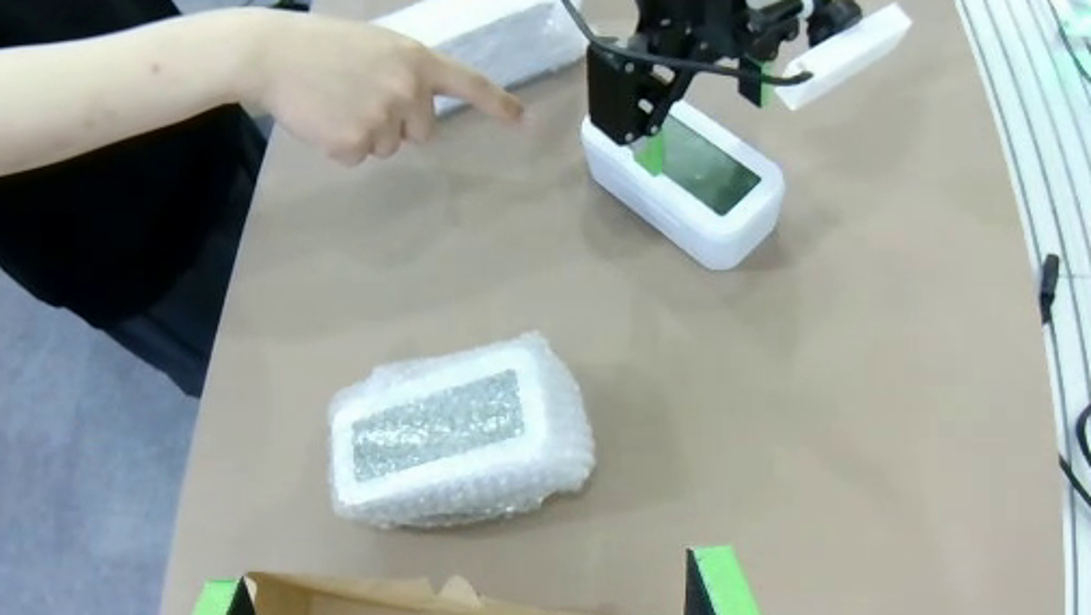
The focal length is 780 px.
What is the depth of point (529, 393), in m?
0.427
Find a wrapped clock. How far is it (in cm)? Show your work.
Position in the image: (462, 432)
Endpoints: (331, 464), (584, 411)
Size in the image = √((584 - 331)² + (464 - 411)²) = 258 px
Actual size ≈ 15.2 cm
Depth = focal length · actual size / size in the image = 780 · 15.2 / 258 = 46.0 cm
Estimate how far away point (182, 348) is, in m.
0.841
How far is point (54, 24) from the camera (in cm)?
53.7
